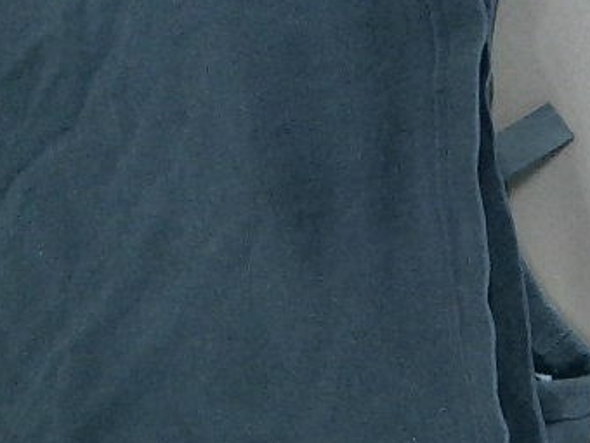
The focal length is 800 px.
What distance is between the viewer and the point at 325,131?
1.052ft

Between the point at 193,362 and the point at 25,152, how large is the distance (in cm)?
13.7

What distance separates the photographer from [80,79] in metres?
0.39

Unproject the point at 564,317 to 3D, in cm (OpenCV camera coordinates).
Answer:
(9.7, 3.4, 28.0)

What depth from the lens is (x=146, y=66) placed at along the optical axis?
36.7cm

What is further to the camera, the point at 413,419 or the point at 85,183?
the point at 85,183

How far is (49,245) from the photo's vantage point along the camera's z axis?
1.304ft

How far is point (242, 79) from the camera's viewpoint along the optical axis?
34.1 centimetres

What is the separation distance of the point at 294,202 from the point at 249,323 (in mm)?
55

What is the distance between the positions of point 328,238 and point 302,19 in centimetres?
8.9

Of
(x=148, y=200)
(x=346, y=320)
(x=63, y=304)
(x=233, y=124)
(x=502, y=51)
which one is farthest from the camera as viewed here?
(x=63, y=304)

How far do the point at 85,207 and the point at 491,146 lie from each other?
0.20 meters

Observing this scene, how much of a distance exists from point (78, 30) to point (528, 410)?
0.867 feet

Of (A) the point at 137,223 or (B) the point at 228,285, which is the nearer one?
(B) the point at 228,285

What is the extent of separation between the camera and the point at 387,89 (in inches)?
12.06

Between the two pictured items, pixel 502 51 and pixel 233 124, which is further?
pixel 233 124

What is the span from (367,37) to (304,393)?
14.4cm

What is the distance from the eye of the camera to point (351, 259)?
314 millimetres

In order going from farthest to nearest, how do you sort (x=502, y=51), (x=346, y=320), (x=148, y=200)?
(x=148, y=200) → (x=346, y=320) → (x=502, y=51)

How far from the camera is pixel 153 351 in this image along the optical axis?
1.199 feet

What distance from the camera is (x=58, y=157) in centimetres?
39.4

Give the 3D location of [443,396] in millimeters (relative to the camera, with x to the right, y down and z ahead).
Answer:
(55, 65, 293)

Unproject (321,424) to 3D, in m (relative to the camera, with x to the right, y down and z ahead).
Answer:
(0.011, 0.081, 0.321)
